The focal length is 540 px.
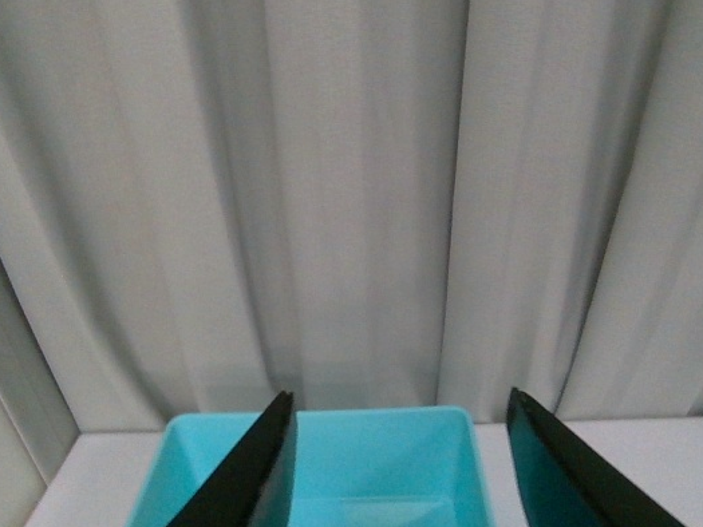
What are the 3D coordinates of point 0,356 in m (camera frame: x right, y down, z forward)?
(-0.295, 0.078, 0.439)

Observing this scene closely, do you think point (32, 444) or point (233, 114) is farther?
point (32, 444)

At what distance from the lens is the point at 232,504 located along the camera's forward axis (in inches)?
2.70

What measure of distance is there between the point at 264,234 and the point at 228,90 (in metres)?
0.11

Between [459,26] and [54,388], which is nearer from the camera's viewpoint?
[459,26]

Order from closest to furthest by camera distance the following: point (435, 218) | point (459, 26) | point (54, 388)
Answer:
point (459, 26)
point (435, 218)
point (54, 388)

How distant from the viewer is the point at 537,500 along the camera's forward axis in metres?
0.09

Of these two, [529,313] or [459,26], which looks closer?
[459,26]

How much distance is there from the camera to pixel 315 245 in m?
0.40

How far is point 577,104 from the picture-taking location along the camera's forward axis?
1.159 ft

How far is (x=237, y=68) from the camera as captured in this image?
356 mm

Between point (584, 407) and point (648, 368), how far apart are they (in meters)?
0.07

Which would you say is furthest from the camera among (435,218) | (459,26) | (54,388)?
(54,388)

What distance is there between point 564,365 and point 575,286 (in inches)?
3.55

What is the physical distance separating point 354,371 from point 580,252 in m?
0.21

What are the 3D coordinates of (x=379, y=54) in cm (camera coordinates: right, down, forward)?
(1.7, -13.0, 33.5)

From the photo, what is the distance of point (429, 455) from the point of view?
43.4cm

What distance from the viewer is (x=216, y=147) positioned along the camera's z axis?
14.46 inches

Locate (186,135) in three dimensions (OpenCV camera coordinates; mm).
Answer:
(-109, -84, 355)

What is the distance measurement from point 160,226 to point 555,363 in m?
0.36

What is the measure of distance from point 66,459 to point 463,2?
21.30 inches

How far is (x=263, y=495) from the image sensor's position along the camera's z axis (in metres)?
0.07

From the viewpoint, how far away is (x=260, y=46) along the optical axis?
347mm
